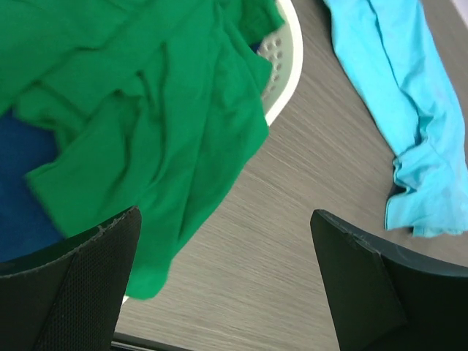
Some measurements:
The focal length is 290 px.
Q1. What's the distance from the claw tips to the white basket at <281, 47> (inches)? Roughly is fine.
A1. 8

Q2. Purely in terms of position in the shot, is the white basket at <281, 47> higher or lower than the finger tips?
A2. Higher.

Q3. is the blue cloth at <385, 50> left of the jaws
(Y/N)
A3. N.

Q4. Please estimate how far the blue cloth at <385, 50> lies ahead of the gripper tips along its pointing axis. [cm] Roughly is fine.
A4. 36

